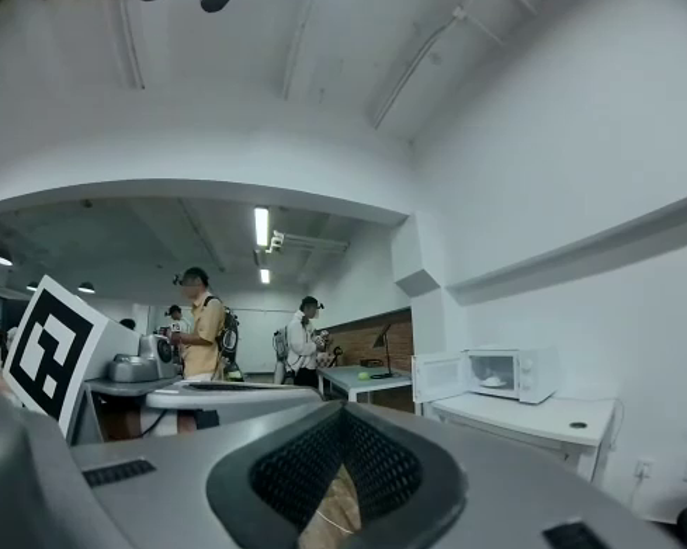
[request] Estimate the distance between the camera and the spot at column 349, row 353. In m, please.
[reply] 3.70 metres
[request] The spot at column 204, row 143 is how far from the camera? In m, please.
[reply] 1.38 metres
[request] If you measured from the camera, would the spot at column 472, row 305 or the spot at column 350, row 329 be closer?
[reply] the spot at column 472, row 305
